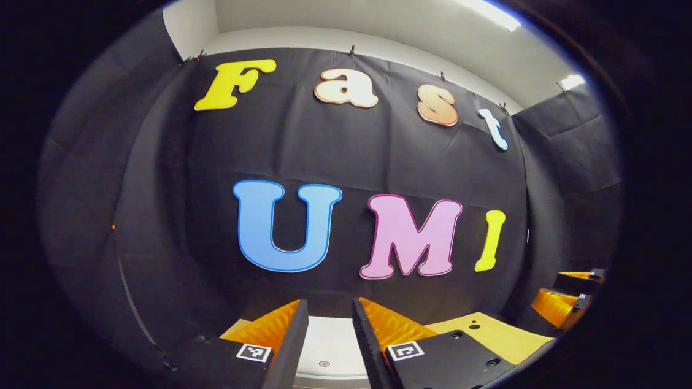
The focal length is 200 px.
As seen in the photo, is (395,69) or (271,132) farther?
(395,69)

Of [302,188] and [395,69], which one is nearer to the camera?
[302,188]

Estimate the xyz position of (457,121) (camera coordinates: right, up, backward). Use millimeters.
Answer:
(480, 357, -686)

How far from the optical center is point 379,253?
573mm

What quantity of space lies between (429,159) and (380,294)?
551 millimetres

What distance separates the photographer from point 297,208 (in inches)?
21.47

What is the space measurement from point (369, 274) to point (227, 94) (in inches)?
33.78

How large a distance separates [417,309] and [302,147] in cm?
78.6

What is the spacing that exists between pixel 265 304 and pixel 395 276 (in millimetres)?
452

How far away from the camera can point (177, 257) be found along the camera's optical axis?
1.502ft

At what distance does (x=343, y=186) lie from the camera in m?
0.572

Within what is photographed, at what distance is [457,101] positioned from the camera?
697mm

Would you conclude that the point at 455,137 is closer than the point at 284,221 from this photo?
No

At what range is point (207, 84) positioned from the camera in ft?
1.672

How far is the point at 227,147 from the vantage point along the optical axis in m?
0.513

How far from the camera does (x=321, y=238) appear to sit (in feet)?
1.796

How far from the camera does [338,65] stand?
2.086ft

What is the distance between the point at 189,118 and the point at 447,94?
1.069 metres

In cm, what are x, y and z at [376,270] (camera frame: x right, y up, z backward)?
(10.2, -27.1, -57.1)

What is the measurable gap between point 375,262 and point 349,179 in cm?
30.1

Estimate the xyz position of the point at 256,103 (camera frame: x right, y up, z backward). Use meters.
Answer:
(-0.290, 0.351, -0.544)
